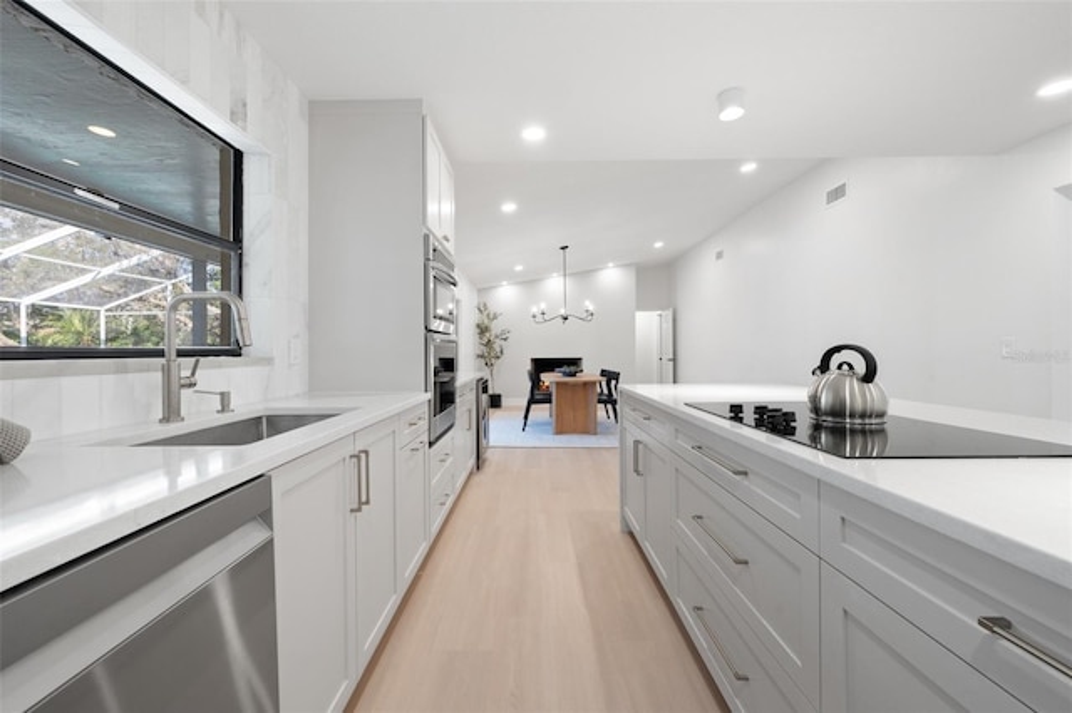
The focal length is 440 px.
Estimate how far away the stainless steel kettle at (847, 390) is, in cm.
124.8
